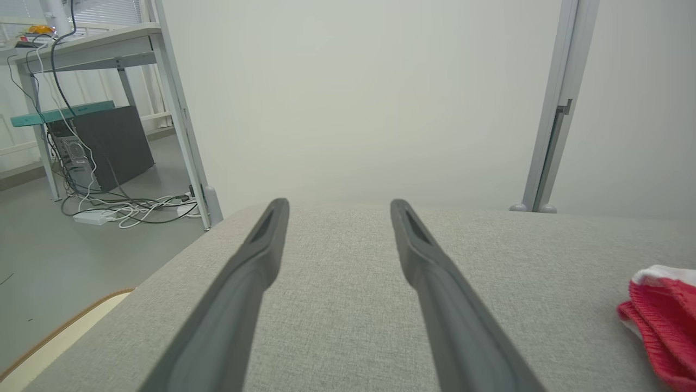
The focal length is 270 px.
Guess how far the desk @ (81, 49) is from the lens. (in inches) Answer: 39.1
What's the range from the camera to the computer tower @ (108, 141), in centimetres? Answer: 158.2
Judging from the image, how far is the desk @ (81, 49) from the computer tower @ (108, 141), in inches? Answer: 30.3
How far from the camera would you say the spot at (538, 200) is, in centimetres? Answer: 70.4
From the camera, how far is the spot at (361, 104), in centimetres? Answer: 69.9
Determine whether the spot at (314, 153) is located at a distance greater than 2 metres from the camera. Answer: No.
